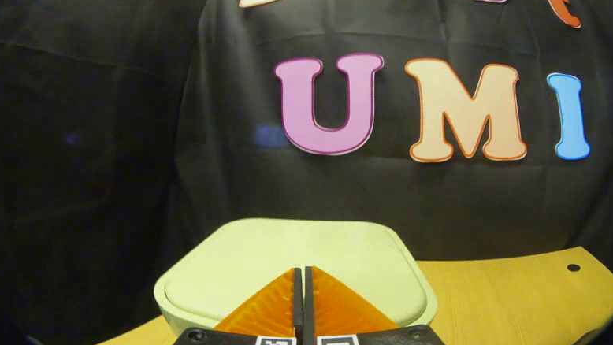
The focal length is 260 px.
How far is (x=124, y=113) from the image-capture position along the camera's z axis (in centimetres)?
50.2

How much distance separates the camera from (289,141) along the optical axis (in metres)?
0.714

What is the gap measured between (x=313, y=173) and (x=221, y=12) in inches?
28.79

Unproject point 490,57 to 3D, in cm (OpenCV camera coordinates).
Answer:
(51.6, -34.9, 49.0)

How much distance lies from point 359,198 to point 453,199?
26.3 cm

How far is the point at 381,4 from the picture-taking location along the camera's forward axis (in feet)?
1.802

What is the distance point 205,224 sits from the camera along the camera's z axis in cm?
84.0

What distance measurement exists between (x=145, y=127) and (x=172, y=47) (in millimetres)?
296

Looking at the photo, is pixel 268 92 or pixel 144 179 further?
pixel 268 92

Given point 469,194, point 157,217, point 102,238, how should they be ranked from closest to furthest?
point 102,238 → point 469,194 → point 157,217

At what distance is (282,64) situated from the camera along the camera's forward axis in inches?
26.35

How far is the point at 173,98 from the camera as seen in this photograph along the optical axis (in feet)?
2.223

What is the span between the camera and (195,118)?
2.531 feet

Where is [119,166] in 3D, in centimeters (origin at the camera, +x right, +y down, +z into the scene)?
(-47.6, -0.7, 51.3)

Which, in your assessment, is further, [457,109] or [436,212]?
[436,212]

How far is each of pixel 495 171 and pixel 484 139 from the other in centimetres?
10.5

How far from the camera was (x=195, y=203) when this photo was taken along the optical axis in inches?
32.06

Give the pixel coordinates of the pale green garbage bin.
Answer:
[291,257]
